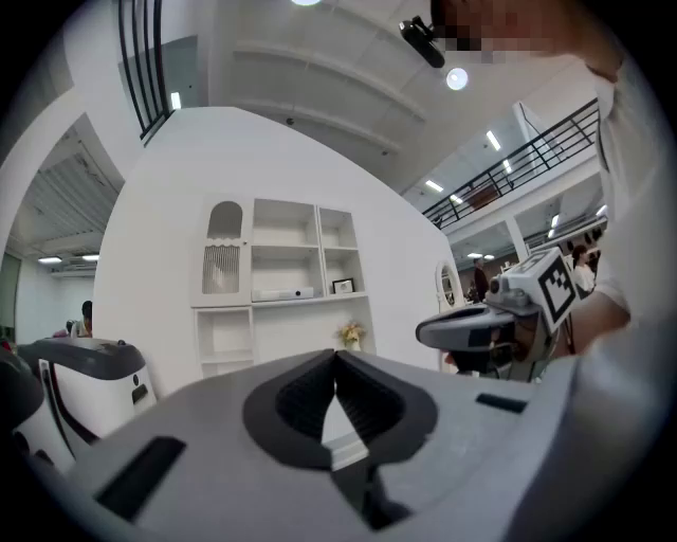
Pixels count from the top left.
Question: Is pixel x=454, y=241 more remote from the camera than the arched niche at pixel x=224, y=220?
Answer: yes

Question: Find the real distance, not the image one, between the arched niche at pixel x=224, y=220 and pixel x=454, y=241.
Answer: 508.9 cm

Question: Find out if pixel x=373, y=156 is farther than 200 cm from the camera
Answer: yes

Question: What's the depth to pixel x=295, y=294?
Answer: 81.6 cm

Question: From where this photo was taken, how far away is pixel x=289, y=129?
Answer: 152.3 cm

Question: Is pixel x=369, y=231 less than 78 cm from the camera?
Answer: no

